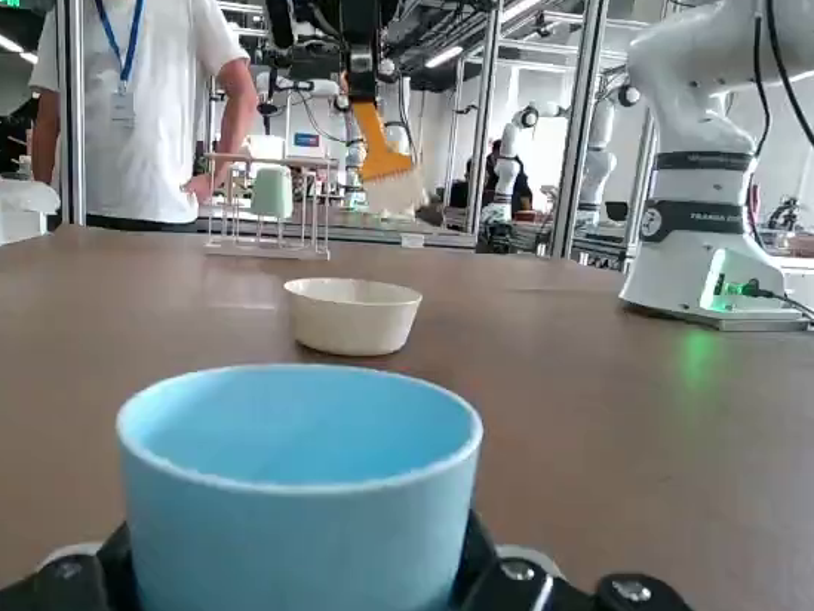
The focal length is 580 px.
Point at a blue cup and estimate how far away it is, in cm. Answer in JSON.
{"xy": [298, 496], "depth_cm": 8.4}
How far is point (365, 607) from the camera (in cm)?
9.1
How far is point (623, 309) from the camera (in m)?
0.777
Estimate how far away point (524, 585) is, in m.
0.097
